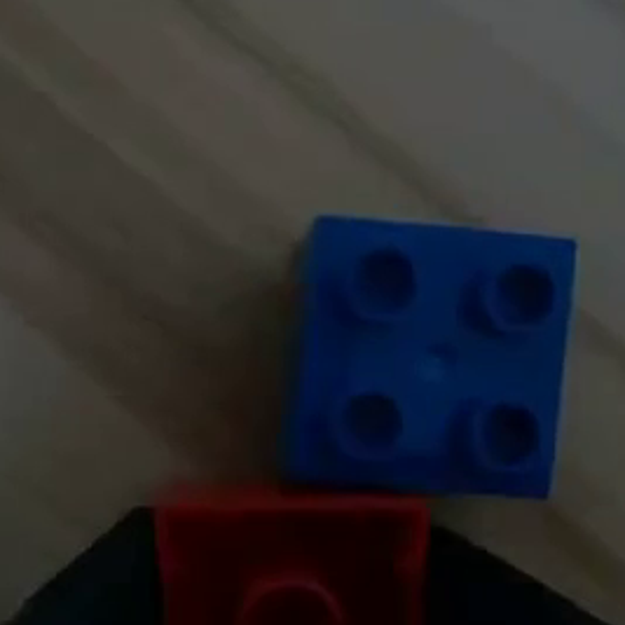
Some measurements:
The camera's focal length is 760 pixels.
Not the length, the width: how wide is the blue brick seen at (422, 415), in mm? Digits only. 30
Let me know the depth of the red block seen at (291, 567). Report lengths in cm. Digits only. 8.9
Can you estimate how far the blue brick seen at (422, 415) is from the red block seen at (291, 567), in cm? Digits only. 2.3
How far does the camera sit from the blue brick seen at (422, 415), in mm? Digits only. 87
